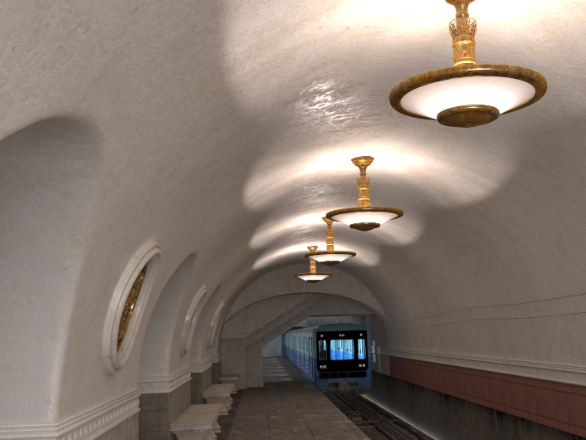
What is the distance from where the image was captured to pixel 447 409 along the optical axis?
17.1m

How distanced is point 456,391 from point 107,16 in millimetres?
14254

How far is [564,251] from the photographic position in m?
9.06

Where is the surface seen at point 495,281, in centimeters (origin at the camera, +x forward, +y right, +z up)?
(1202, 336, -101)

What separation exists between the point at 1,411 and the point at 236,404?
14.6 metres

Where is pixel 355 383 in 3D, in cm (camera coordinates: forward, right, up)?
(2840, 244, -633)

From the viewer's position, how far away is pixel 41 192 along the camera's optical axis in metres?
4.52

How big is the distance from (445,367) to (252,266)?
5.34 metres

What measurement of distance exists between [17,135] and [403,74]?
3582 millimetres

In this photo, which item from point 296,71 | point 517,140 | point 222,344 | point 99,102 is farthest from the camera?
point 222,344

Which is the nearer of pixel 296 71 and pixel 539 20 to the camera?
pixel 539 20

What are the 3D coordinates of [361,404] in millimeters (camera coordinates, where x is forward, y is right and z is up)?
(26809, 2514, -6774)

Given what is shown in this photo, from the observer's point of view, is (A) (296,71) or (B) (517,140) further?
(B) (517,140)

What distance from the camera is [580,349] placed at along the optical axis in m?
9.52

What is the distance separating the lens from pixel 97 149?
4179mm

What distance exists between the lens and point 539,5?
5.02 metres

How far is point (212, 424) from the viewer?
36.2ft

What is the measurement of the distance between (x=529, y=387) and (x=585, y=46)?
24.3 feet

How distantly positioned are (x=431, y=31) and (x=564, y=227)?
4.09 metres

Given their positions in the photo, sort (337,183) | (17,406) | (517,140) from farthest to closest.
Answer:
(337,183) → (517,140) → (17,406)

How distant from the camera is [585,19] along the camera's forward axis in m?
5.05

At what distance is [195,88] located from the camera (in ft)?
15.6

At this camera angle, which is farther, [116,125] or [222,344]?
[222,344]
